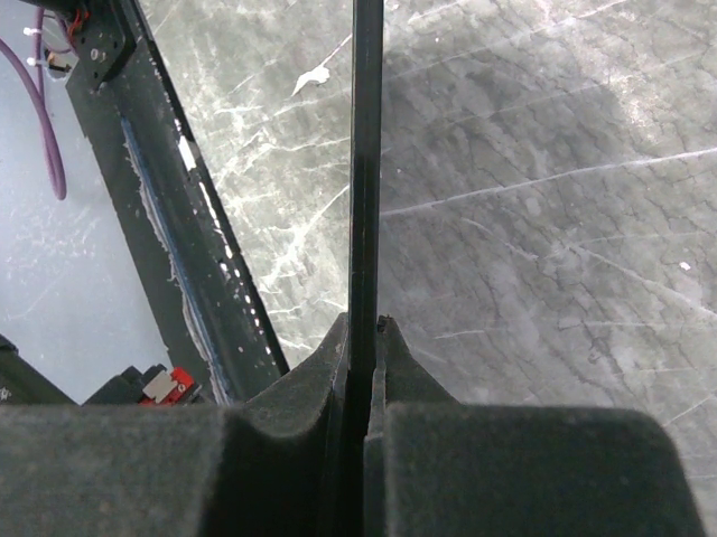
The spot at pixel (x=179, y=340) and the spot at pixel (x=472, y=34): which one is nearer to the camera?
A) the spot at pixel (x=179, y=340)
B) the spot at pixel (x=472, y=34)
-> B
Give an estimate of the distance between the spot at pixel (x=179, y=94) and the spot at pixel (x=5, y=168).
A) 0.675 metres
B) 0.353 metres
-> B
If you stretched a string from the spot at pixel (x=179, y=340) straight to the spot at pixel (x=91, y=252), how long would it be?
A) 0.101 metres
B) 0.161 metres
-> B
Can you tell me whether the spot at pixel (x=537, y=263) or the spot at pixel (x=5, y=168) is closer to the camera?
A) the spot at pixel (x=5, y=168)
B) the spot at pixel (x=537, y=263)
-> B
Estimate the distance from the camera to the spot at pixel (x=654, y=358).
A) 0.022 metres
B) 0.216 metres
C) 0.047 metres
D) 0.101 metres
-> B
